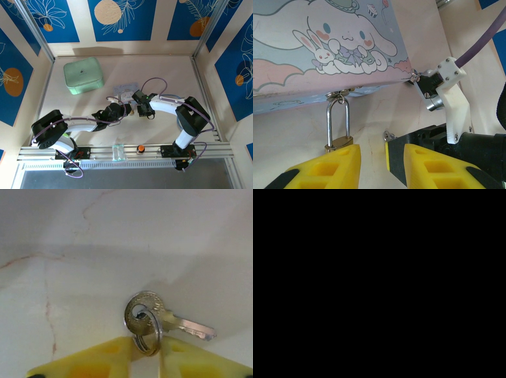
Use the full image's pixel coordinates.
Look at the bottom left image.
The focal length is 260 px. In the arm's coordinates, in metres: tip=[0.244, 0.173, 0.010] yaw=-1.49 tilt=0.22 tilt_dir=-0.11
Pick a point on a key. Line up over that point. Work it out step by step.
Key: pixel (163, 319)
Going straight down, the gripper lands at: (145, 347)
Offset right in the image ≈ 0.007 m
Offset up in the image ≈ 0.012 m
Image right, in the arm's axes = (cos(yaw), sin(yaw)) = (cos(-1.49), sin(-1.49)) = (0.081, -0.997)
Image up, in the arm's axes = (-sin(yaw), cos(yaw)) = (0.997, 0.081)
Move = offset right × image right + offset up × image up = 0.007 × (0.081, -0.997) + 0.012 × (0.997, 0.081) = (0.013, -0.006) m
Goal = tip + move = (0.244, 0.173) + (0.013, -0.006) = (0.257, 0.167) m
Length of the move = √(0.013² + (-0.006)²) = 0.014 m
Lined up before moving (within 0.02 m)? 0.014 < 0.02, so yes
